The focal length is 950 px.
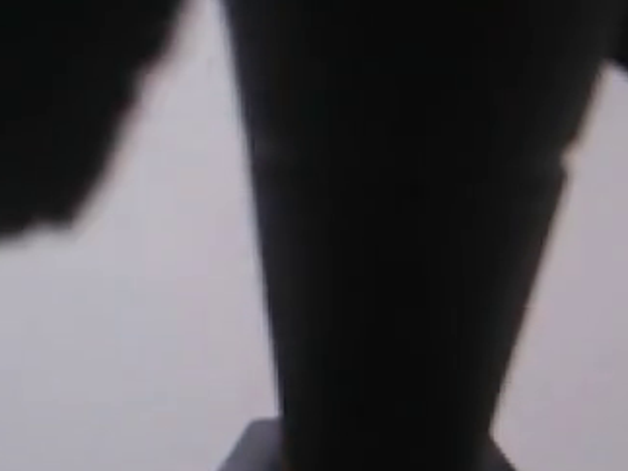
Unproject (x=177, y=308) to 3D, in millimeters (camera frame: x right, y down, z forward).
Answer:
(-61, 33, 433)

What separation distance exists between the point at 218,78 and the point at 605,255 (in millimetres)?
194

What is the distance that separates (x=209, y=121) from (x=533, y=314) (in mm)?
173

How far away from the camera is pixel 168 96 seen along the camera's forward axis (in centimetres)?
45.5

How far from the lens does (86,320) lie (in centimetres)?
44.2

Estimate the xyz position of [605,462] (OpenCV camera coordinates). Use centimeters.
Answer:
(11.3, 8.8, 36.6)

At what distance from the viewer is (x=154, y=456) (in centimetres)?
42.0

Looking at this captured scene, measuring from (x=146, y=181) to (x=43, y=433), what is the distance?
0.122m

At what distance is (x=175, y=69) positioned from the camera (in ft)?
1.500

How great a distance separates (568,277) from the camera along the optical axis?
1.316 ft

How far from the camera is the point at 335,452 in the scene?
3.36 inches

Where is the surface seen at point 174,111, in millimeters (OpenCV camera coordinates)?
(-66, -58, 453)

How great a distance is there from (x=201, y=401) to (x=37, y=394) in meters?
0.078

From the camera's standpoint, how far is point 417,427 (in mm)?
83

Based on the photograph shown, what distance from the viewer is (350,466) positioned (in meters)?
0.086

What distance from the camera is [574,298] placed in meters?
0.397
